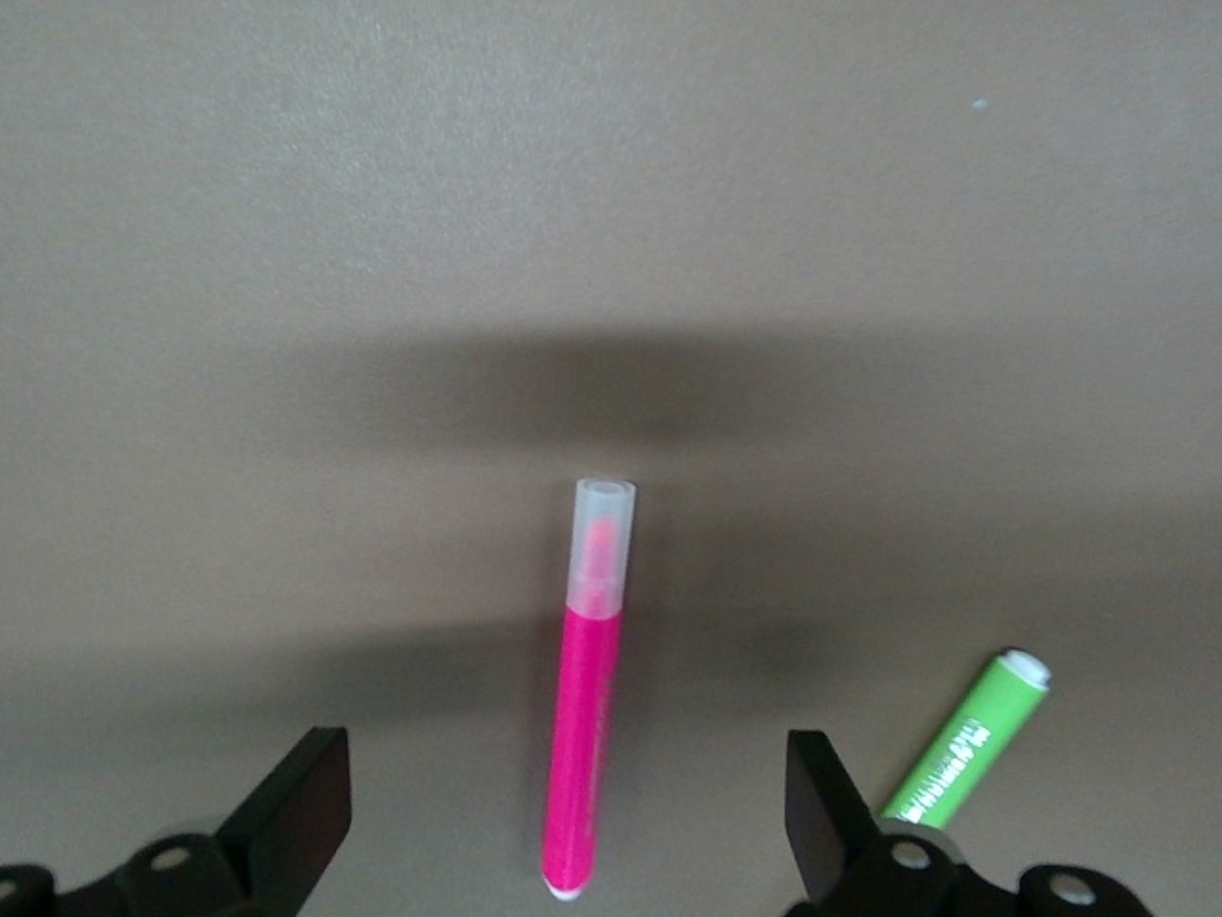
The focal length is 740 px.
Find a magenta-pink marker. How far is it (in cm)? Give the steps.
Pixel: (587, 709)
Edges: (557, 687), (612, 693)
Apparent span = sqrt((612 - 557)^2 + (693 - 687)^2) = 55 px
True span: about 1.6 cm
Distance = focal length * true span / apparent span = 740 * 1.6 / 55 = 21.5 cm
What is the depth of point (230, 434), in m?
0.187
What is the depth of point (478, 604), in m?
0.207
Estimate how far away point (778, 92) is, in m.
0.176
